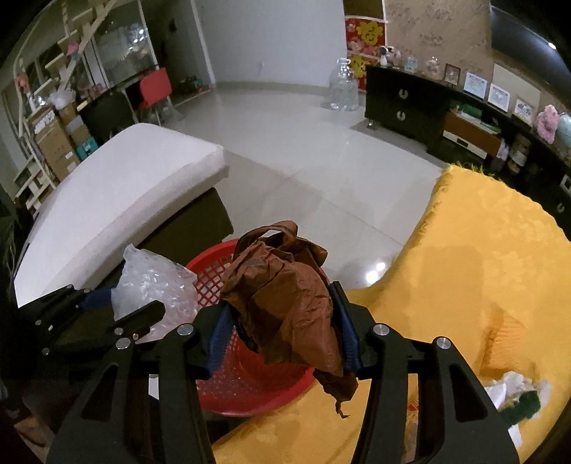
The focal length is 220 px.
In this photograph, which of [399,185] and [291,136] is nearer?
[399,185]

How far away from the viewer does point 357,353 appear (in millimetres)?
65

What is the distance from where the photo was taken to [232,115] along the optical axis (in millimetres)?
1743

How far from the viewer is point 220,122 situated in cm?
169.4

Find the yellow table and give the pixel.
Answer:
[482,271]

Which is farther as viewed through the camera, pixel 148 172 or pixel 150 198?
pixel 148 172

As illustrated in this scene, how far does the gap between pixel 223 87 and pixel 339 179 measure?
2.888 meters

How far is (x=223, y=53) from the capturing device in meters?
2.199

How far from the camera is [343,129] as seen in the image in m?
1.267

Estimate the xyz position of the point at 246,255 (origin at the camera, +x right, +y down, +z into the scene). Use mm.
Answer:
(-17, 10, 101)

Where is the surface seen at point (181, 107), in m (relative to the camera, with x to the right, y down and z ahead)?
(-1.427, -1.766, 2.455)

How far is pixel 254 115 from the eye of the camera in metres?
1.640

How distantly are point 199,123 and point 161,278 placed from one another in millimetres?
2086

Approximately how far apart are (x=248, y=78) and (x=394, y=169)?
2.397 metres

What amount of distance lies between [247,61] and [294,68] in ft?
2.553

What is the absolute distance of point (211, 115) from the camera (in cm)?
189.5

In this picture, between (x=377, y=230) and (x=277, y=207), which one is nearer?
(x=377, y=230)

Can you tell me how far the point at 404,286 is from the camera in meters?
0.219
